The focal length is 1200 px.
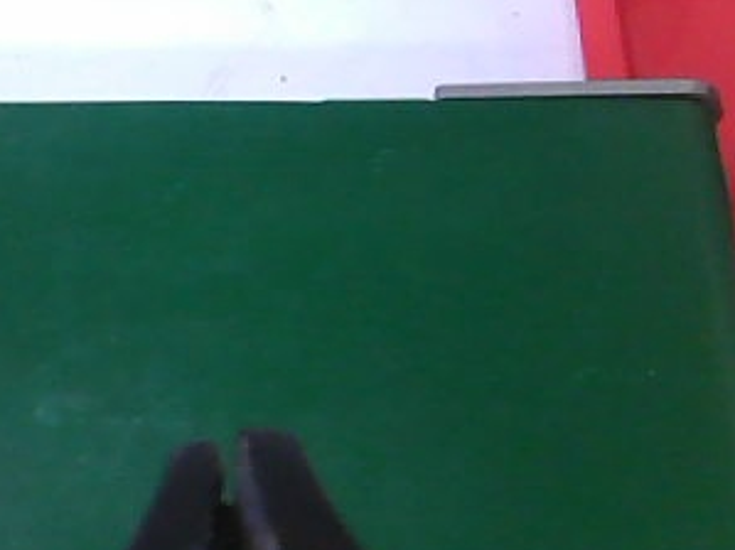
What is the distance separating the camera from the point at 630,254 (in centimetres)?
31.9

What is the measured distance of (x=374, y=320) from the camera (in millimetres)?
310

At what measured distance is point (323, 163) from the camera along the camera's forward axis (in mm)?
330

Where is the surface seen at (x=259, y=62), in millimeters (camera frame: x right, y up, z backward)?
(-39, 77, -430)

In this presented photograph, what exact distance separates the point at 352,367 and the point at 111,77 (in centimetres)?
17.8

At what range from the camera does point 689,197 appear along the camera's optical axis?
0.327 metres

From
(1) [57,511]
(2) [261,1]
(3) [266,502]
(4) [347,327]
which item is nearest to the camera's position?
(3) [266,502]

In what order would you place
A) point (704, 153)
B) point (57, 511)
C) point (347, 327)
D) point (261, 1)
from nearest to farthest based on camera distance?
point (57, 511)
point (347, 327)
point (704, 153)
point (261, 1)

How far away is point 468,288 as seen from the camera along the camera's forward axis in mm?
314

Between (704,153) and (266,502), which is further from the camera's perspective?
(704,153)

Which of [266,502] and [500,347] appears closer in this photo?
[266,502]

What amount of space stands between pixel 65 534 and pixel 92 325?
5.4 cm

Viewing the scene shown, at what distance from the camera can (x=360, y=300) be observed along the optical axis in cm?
31.2

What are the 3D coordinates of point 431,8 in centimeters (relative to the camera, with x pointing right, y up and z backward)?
(2.3, 9.8, -44.2)

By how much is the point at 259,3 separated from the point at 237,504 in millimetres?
365

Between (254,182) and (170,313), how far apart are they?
4.4 cm

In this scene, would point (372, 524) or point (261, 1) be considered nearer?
point (372, 524)

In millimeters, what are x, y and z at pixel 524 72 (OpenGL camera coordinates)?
(55, 72, -431)

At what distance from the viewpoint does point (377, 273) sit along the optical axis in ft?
1.036

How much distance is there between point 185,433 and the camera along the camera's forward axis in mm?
296

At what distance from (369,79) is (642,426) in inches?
7.03

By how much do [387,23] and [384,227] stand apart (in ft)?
0.466

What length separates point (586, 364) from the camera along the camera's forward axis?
306 mm
